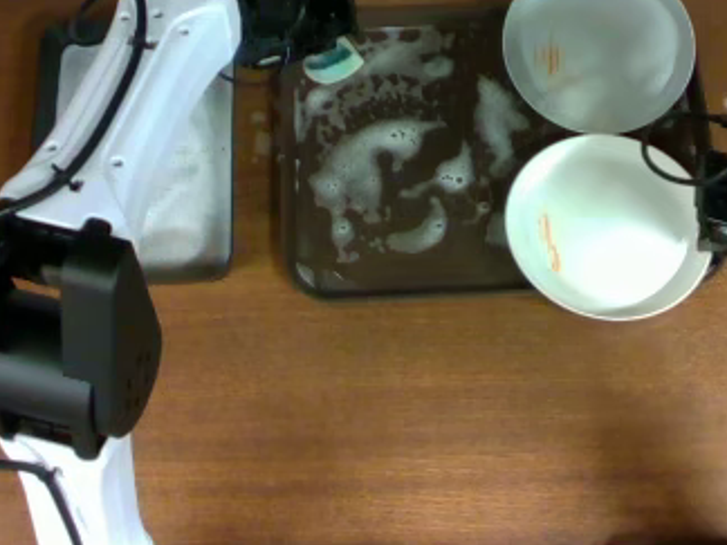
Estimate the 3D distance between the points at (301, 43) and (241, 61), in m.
0.051
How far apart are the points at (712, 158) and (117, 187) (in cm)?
50.6
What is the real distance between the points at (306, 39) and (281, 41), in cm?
2.0
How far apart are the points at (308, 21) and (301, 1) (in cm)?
2.5
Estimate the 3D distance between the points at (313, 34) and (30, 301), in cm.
32.1
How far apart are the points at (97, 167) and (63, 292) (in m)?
0.066
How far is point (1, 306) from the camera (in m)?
0.523
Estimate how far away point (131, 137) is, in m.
0.519
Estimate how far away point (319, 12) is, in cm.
77.4
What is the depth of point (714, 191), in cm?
81.0
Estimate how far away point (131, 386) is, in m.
0.520
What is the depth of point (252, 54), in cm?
78.7
